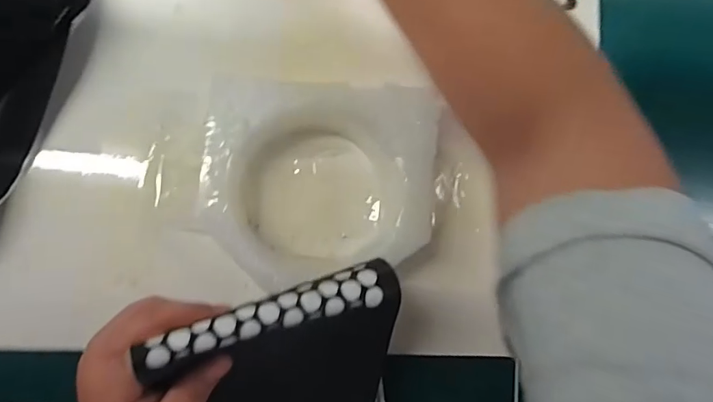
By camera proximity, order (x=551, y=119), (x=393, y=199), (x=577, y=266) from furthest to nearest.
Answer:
(x=393, y=199), (x=551, y=119), (x=577, y=266)

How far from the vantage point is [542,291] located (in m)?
0.240

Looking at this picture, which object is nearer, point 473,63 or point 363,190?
point 473,63

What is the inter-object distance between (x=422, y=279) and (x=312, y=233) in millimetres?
83

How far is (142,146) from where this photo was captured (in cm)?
32.1

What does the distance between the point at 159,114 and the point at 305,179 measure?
0.111 m

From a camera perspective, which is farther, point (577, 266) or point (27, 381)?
point (27, 381)

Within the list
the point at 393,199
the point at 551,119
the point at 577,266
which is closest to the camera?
the point at 577,266

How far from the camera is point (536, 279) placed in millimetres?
244

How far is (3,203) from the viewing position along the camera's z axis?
0.974 ft

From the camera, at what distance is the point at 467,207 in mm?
351

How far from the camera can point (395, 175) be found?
0.325 meters

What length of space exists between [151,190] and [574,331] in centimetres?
25.7

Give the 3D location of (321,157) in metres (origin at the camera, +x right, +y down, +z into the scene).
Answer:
(-0.026, -0.030, 0.348)

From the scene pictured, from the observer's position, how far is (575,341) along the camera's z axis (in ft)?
0.727

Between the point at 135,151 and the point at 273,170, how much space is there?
95 mm

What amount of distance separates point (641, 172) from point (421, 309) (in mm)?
156

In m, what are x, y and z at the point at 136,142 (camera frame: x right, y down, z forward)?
(-0.151, -0.040, 0.321)

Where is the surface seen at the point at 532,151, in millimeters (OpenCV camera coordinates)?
(97, -27, 292)

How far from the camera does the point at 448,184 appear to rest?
13.93 inches

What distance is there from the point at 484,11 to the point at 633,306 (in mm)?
171

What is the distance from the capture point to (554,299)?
0.234m

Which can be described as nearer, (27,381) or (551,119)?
(551,119)
